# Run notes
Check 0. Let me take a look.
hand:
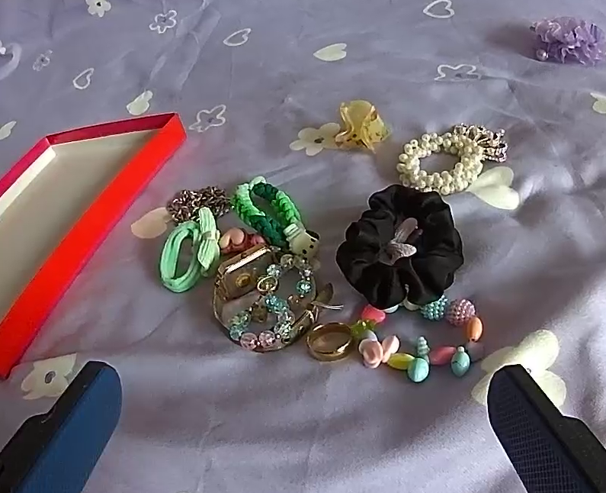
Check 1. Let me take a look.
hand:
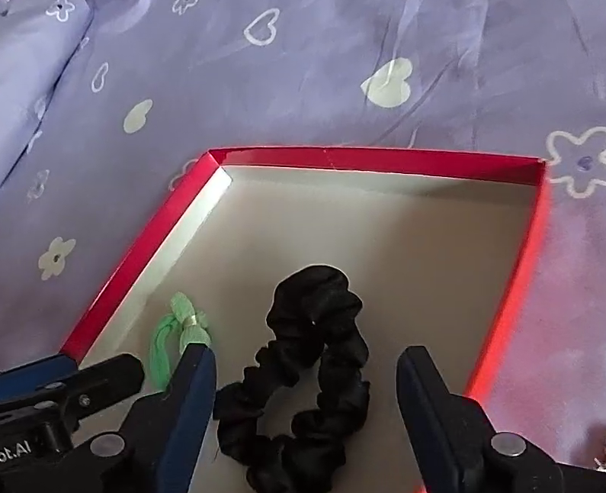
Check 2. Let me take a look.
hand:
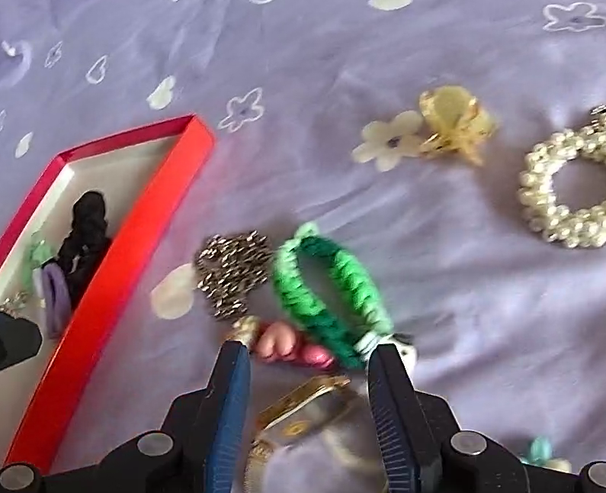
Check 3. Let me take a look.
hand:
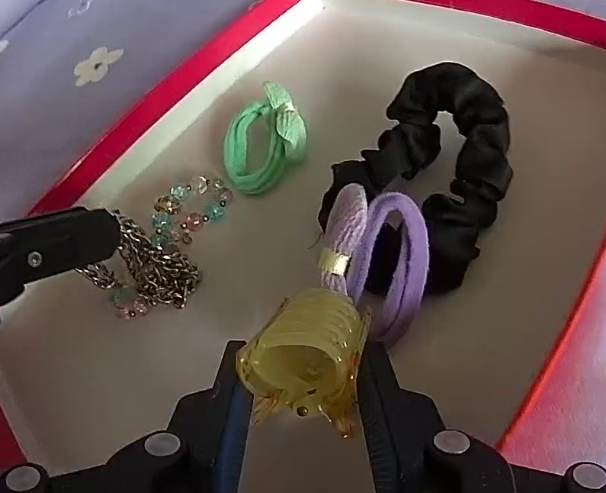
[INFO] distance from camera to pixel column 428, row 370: 13.5 centimeters.
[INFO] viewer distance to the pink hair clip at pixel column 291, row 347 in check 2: 19.0 centimeters.
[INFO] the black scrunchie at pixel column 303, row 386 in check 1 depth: 18.7 centimeters.
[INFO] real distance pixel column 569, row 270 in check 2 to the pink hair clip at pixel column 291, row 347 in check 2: 11.6 centimeters.
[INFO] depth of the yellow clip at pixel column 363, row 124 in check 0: 32.9 centimeters.
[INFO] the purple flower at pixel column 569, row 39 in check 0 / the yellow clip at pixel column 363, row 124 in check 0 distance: 23.5 centimeters.
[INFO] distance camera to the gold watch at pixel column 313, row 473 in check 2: 15.9 centimeters.
